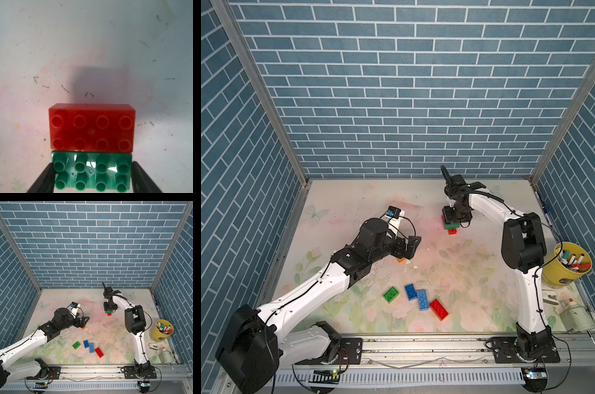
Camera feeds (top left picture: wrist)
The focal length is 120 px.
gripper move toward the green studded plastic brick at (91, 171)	0.1 cm to the right, 0.0 cm down and 0.3 cm back
